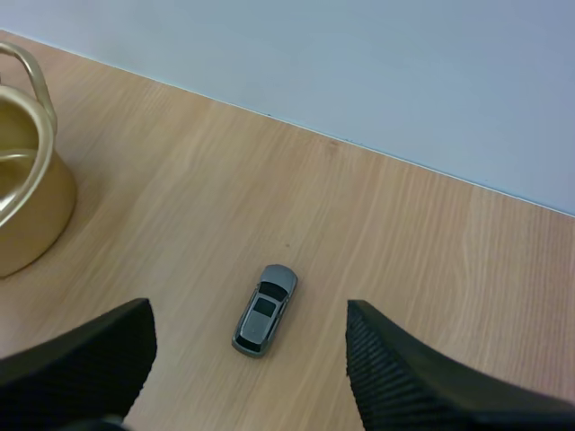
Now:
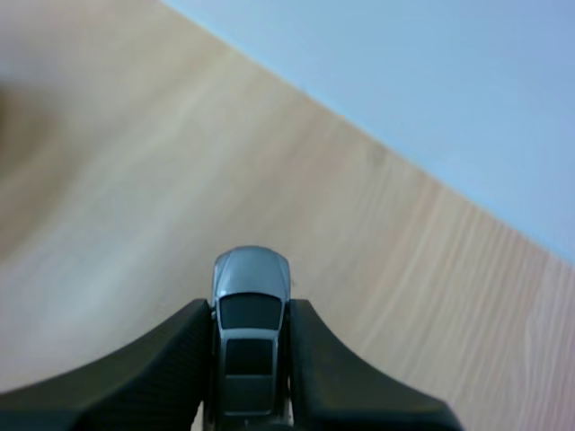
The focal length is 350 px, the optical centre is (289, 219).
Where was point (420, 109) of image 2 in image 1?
[347, 108]
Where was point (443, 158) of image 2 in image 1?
[375, 137]
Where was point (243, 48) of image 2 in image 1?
[221, 99]
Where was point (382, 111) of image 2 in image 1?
[324, 116]
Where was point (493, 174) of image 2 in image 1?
[411, 138]
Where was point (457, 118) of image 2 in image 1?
[372, 108]
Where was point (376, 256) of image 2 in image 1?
[343, 215]
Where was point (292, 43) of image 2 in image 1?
[252, 87]
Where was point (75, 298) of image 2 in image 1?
[149, 283]
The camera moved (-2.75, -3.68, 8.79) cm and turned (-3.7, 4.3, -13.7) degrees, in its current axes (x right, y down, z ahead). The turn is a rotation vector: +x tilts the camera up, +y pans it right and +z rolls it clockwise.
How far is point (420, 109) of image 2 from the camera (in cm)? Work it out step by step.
Same point in image 1: (347, 108)
Lens distortion: small
Without the rotation = (347, 108) rotated by (3.7, -4.3, 13.7) degrees = (349, 98)
Parallax in x = 349 - 420 = -71 px
Pixels from centre = 349 - 289 = 60 px
Depth = (focal length * move right - pixels from centre * move ahead) / parallax = (350 * (-2.75) - 60 * 8.79) / (-71) = (-962.5 - 527.4) / (-71) = -1489.9 / (-71) = 21.0 cm
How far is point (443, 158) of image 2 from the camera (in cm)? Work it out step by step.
Same point in image 1: (375, 137)
Lens distortion: small
Without the rotation = (375, 137) rotated by (3.7, -4.3, 13.7) degrees = (368, 134)
Parallax in x = 368 - 443 = -75 px
Pixels from centre = 368 - 289 = 79 px
Depth = (focal length * move right - pixels from centre * move ahead) / parallax = (350 * (-2.75) - 79 * 8.79) / (-75) = (-962.5 - 694.41) / (-75) = -1656.91 / (-75) = 22.1 cm
